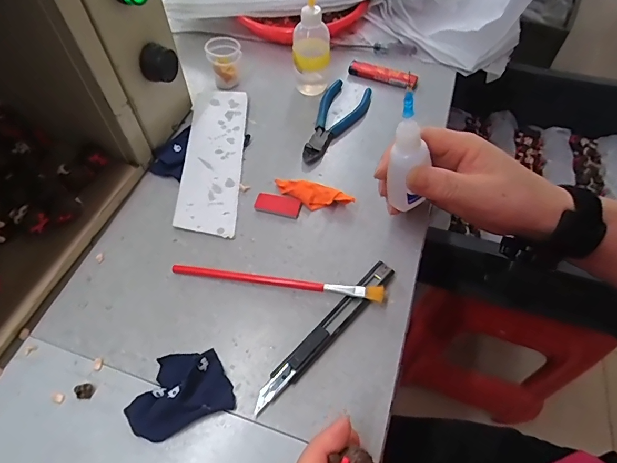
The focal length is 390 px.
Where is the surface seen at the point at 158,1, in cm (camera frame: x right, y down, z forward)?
(-13.1, -20.0, 33.7)

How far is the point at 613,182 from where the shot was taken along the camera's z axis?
661mm

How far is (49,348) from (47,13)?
232 millimetres

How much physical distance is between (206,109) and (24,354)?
0.910ft

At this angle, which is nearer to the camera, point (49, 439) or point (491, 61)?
point (49, 439)

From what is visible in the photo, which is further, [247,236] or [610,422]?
[610,422]

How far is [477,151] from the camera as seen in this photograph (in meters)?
0.289

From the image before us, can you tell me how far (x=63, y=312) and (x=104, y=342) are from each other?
44 millimetres

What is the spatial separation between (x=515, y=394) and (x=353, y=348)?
27.85 inches

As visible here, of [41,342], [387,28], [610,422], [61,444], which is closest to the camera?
[61,444]

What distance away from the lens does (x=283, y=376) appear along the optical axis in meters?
0.267

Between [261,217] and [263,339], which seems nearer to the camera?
[263,339]

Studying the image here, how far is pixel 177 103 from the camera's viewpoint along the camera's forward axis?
1.327ft

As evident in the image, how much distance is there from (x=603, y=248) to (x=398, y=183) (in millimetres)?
171

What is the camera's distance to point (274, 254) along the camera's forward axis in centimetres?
32.8

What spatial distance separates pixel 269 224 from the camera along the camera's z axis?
0.344m

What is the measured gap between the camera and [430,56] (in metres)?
0.484

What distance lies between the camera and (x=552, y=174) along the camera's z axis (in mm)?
683

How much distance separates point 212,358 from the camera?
0.911 feet

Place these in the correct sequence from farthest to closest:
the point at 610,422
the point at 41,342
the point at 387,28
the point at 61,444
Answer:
the point at 610,422 → the point at 387,28 → the point at 41,342 → the point at 61,444

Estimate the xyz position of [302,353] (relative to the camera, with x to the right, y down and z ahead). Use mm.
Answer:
(-5, 85, 271)

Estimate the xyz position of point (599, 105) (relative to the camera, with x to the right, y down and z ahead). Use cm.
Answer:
(50.0, -21.7, 68.2)

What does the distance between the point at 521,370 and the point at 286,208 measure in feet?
2.151
